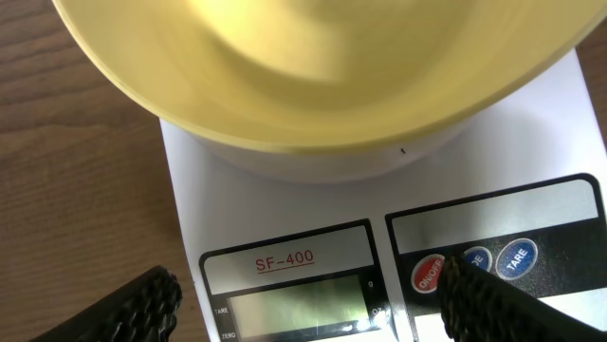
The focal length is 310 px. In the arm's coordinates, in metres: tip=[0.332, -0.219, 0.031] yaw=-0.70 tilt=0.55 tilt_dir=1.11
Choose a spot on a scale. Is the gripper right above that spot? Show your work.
Scale: at (285, 214)
Going straight down, the gripper lands at: (311, 268)
Error right in the image ≈ -0.010 m
Error up in the image ≈ 0.019 m
Image right, in the arm's axes = (cos(yaw), sin(yaw)) = (cos(-0.70), sin(-0.70)) = (0.765, -0.644)
Image up, in the arm's axes = (-sin(yaw), cos(yaw)) = (0.644, 0.765)
Move = error right × image right + error up × image up = -0.010 × (0.765, -0.644) + 0.019 × (0.644, 0.765) = (0.005, 0.021) m
Goal = tip + move = (0.332, -0.219) + (0.005, 0.021) = (0.337, -0.198) m
Distance to move = √(0.005² + 0.021²) = 0.022 m
Lined up (within 0.02 m)? 0.022 ≥ 0.02, so no
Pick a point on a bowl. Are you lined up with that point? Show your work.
Bowl: at (322, 76)
Going straight down, the gripper lands at: (311, 268)
Error right in the image ≈ 0.006 m
Error up in the image ≈ 0.065 m
Image right, in the arm's axes = (cos(yaw), sin(yaw)) = (cos(-0.70), sin(-0.70)) = (0.765, -0.644)
Image up, in the arm's axes = (-sin(yaw), cos(yaw)) = (0.644, 0.765)
Move = error right × image right + error up × image up = 0.006 × (0.765, -0.644) + 0.065 × (0.644, 0.765) = (0.046, 0.046) m
Goal = tip + move = (0.332, -0.219) + (0.046, 0.046) = (0.378, -0.173) m
Distance to move = √(0.046² + 0.046²) = 0.065 m
Lined up (within 0.02 m)? 0.065 ≥ 0.02, so no
